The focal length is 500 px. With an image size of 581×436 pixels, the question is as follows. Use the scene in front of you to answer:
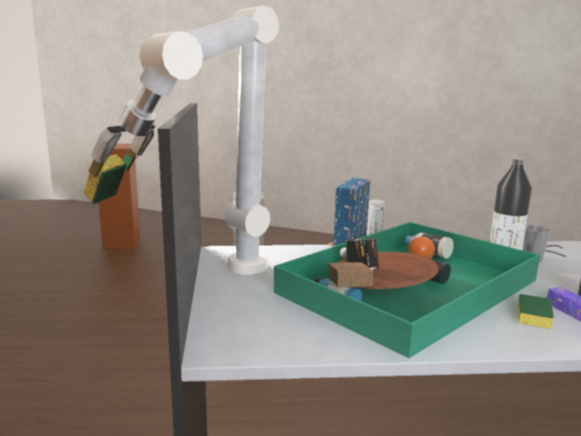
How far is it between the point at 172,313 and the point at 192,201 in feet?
1.41

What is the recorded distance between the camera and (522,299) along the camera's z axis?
1225 millimetres

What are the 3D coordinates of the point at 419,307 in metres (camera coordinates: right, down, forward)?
(0.306, 0.215, 1.227)

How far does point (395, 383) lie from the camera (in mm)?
2487

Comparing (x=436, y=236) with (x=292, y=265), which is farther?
(x=436, y=236)

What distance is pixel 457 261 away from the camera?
1.53 metres

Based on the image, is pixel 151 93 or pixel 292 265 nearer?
pixel 151 93

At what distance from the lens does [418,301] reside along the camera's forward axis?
1.26 m

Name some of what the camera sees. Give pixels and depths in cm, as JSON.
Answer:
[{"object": "box", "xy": [351, 209], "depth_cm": 148.9}, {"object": "sponge", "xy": [106, 181], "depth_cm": 108.0}]

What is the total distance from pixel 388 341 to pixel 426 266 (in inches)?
12.62

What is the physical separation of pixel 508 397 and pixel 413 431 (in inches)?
22.26

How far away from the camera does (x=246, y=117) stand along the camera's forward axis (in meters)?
1.30

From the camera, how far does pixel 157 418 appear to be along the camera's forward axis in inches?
85.06

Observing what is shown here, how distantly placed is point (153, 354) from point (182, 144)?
1907mm

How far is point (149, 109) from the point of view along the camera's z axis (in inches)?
39.53

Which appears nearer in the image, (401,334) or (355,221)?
(401,334)

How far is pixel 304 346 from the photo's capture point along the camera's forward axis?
104.5 centimetres

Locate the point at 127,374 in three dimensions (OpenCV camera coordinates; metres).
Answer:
(-0.820, 0.784, 2.463)
